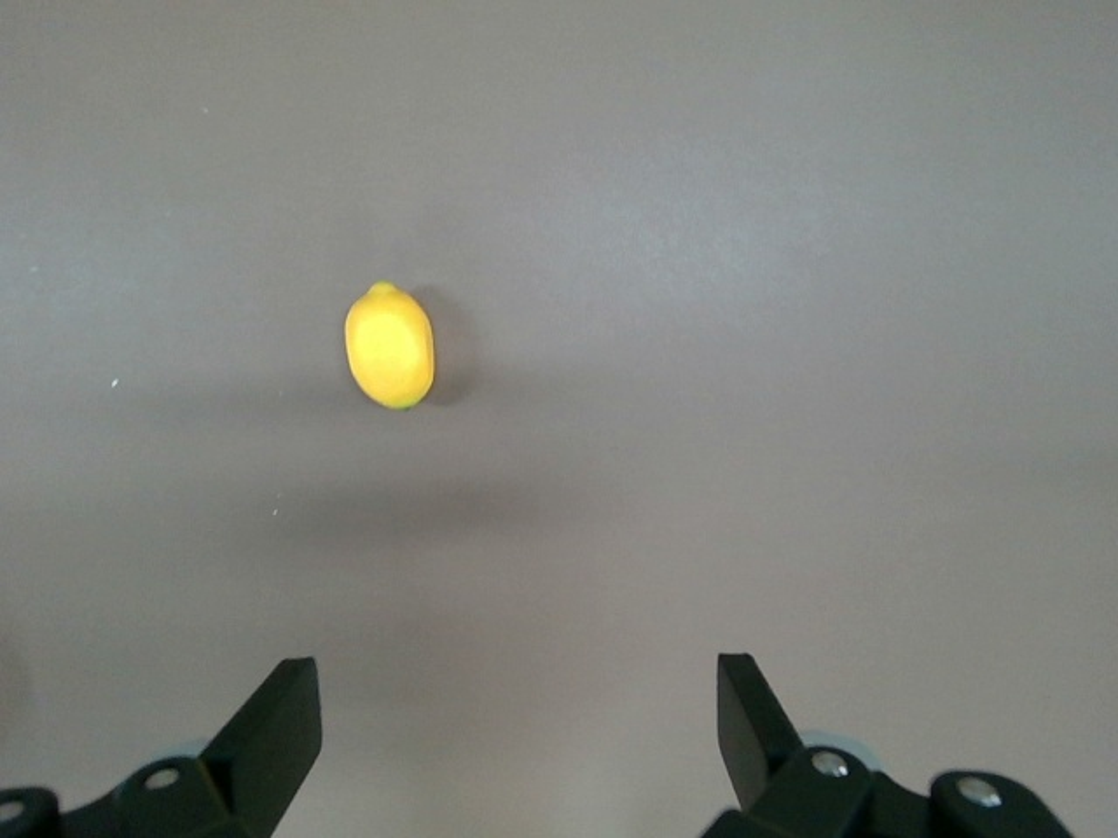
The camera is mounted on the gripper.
length (the lemon at pixel (390, 341)) (cm) = 9.1
grip width for the lemon at pixel (390, 341) (cm) = 6.0
the lemon at pixel (390, 341) camera range (cm) = 46.6
